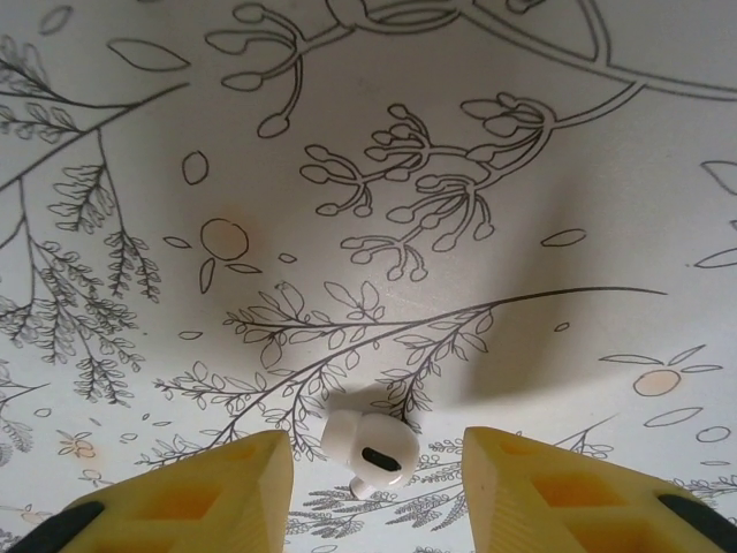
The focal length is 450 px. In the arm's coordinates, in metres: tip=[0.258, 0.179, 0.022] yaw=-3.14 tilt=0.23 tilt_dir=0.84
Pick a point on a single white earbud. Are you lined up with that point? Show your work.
Single white earbud: pixel (369, 448)
Going straight down, the gripper lands at: (378, 441)
Error right in the picture ≈ -0.002 m
Error up in the picture ≈ -0.002 m
Picture right, in the arm's axes = (cos(yaw), sin(yaw)) = (cos(-3.14), sin(-3.14)) = (-1.000, -0.002)
Picture up, in the arm's axes = (-sin(yaw), cos(yaw)) = (0.002, -1.000)
Move = error right * picture right + error up * picture up = -0.002 * (-1.000, -0.002) + (-0.002) * (0.002, -1.000) = (0.002, 0.002) m
New position = tip + move = (0.258, 0.179) + (0.002, 0.002) = (0.260, 0.181) m
Length of the move = sqrt(0.002^2 + 0.002^2) = 0.003 m
Lined up (within 0.02 m)? 0.003 < 0.02, so yes
